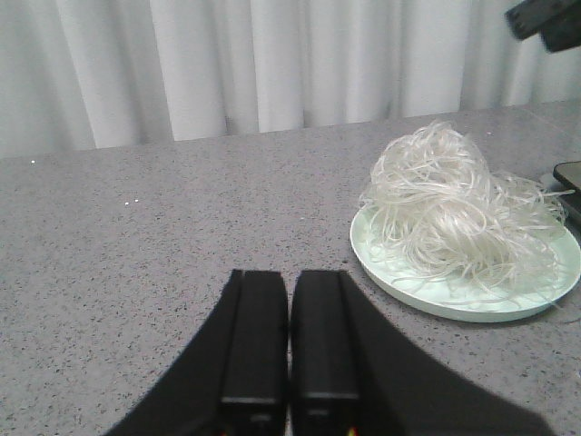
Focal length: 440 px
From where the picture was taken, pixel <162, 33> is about 599 mm away.
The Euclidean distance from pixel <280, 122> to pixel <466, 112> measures 291 mm.
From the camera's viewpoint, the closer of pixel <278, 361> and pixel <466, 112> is pixel <278, 361>.
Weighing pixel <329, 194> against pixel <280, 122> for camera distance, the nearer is pixel <329, 194>.
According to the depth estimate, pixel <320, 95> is 707 mm from the camera.
